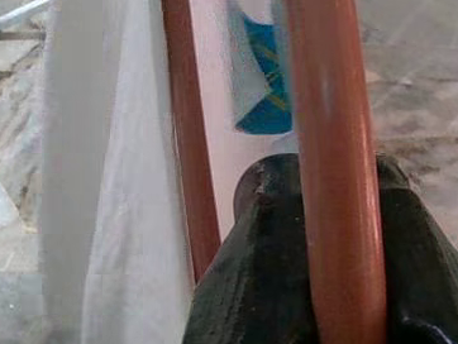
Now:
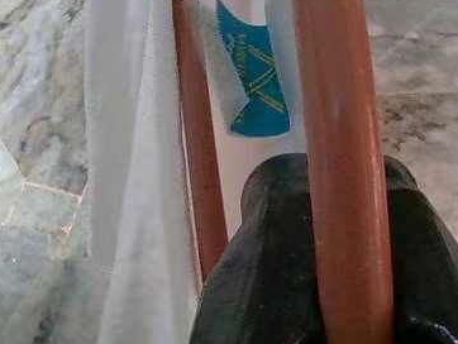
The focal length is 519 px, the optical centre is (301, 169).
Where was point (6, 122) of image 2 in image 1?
[8, 168]
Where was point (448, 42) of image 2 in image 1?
[441, 87]
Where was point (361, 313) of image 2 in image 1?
on the gripper
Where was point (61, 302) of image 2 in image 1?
out of view
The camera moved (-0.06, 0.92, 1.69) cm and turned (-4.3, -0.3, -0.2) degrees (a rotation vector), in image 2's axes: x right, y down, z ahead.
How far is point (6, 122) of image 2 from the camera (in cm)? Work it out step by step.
Same point in image 1: (8, 168)
Lens distortion: small
With the camera's turn undone = (8, 168) rotated by (4.3, 0.3, 0.2) degrees = (11, 128)
Parallax in y = 128 - 122 = 6 px, too small to triangulate
Estimated depth ≈ 87.9 cm
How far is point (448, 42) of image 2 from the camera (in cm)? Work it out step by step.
Same point in image 1: (441, 87)
Lens distortion: small
With the camera's turn undone = (441, 87) rotated by (4.3, 0.3, 0.2) degrees = (446, 47)
Parallax in y = 47 - 42 = 5 px, too small to triangulate
Estimated depth ≈ 123.1 cm
